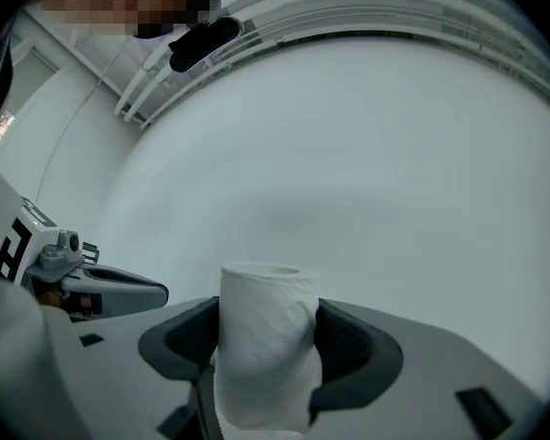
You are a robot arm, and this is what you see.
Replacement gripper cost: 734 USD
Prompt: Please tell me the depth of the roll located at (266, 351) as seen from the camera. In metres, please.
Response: 0.072

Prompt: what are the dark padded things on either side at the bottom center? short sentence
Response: They are the black pads of the gripper's jaws.

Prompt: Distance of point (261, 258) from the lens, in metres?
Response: 0.177

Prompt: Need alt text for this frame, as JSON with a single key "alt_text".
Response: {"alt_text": "Wrist camera view of a gripper holding a white paper roll in front of a plain white surface"}

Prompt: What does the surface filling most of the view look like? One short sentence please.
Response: It's a plain, smooth white surface.

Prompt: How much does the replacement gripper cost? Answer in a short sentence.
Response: The replacement gripper costs 734 USD.

